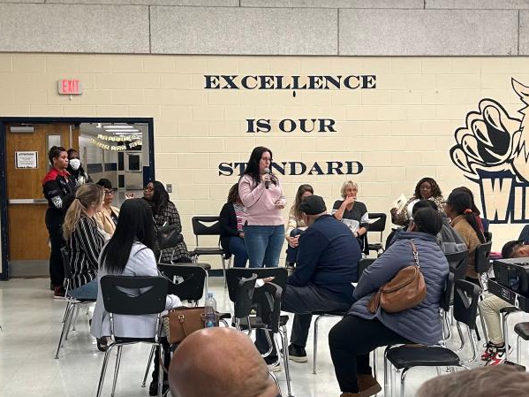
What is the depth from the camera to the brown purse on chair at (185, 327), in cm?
523.0
